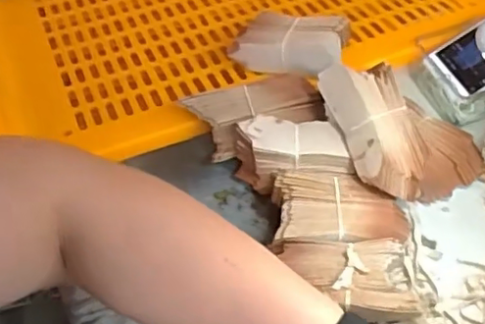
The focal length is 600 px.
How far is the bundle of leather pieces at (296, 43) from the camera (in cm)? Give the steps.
Endpoints: (229, 49), (341, 56)
True size ≈ 12.0 cm
Size in pixels = √((341 - 229)² + (56 - 49)²) = 112 px
Distance from the camera = focal length × true size / size in pixels = 600 × 12.0 / 112 = 64.3 cm
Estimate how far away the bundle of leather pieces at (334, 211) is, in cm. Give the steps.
Endpoints: (278, 226), (410, 224)
True size ≈ 12.1 cm
Size in pixels = √((410 - 278)² + (226 - 224)²) = 132 px
Distance from the camera = focal length × true size / size in pixels = 600 × 12.1 / 132 = 55.0 cm
